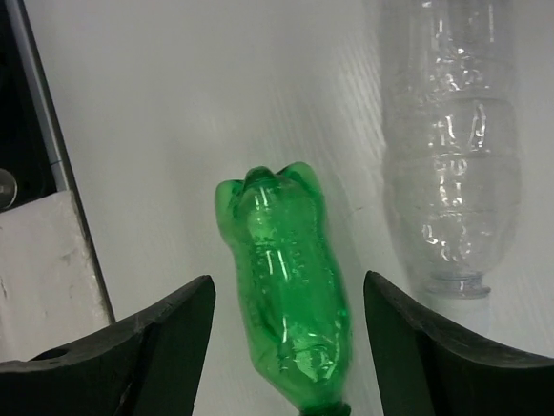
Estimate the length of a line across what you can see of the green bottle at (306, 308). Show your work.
True size ≈ 5.6 cm
Edges: (244, 324), (345, 299)
Apparent size = sqrt((345 - 244)^2 + (324 - 299)^2) = 104 px
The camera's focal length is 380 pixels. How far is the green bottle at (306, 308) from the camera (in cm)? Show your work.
Distance from the camera = focal length * true size / apparent size = 380 * 5.6 / 104 = 20.5 cm
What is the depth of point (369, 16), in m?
0.234
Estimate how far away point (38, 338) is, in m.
0.273
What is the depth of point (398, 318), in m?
0.096
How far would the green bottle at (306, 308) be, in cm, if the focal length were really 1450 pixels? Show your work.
Distance from the camera = focal length * true size / apparent size = 1450 * 5.6 / 104 = 78.1 cm
